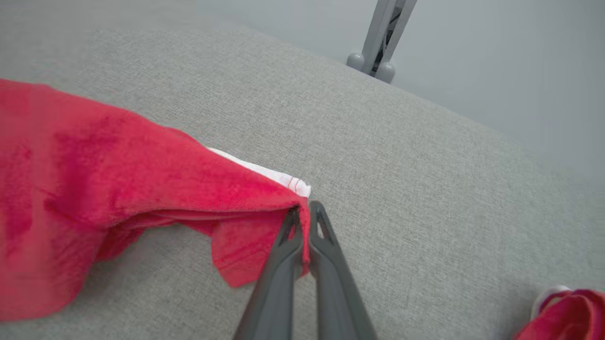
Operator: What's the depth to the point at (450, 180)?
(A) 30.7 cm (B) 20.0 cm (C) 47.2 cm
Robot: B
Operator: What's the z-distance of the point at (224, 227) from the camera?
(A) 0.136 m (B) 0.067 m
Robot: A
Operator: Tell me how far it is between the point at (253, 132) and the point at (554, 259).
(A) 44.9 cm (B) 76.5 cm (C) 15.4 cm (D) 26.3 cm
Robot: D
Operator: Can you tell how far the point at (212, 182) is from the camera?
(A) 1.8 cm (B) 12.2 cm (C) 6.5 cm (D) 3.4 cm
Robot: B
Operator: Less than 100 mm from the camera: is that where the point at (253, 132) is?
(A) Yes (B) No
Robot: B
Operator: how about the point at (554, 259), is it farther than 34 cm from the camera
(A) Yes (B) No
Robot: B
